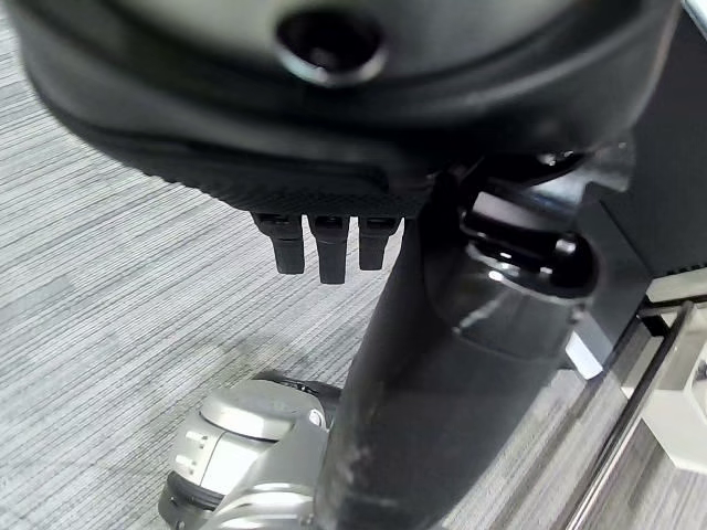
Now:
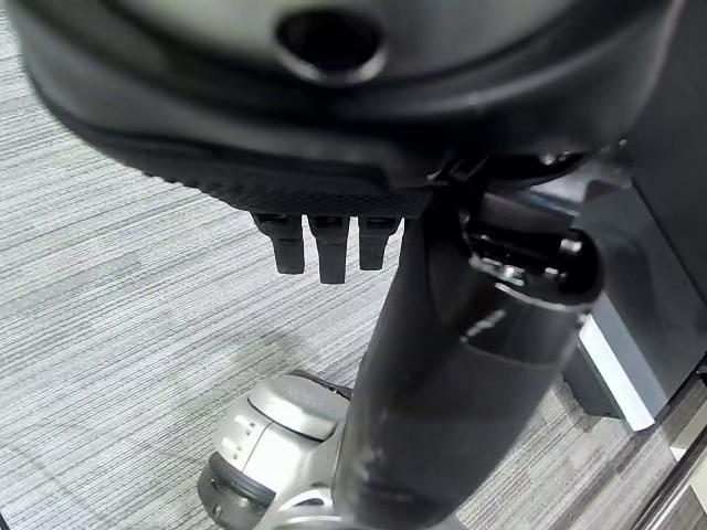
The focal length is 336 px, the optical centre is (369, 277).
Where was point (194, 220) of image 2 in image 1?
[126, 233]
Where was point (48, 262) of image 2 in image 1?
out of view
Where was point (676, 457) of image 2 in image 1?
[627, 396]
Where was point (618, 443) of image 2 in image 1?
[574, 392]
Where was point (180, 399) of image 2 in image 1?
[141, 420]
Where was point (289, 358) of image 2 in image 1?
[252, 361]
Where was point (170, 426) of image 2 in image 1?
[135, 450]
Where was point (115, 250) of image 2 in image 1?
[42, 275]
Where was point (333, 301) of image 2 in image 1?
[289, 298]
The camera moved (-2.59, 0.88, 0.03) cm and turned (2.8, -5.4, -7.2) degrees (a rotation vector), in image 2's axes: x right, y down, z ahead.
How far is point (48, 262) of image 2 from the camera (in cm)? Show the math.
Match in image 1: out of view, so can't triangulate
Depth ≈ 50.1 cm
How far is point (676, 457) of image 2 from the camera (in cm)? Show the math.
Match in image 1: (627, 396)
Lens distortion: small
With the camera's turn undone = (627, 396) rotated by (-2.8, 5.4, 7.2) degrees = (668, 463)
Parallax in x = 668 − 676 = -8 px, too small to triangulate
Depth ≈ 77.3 cm
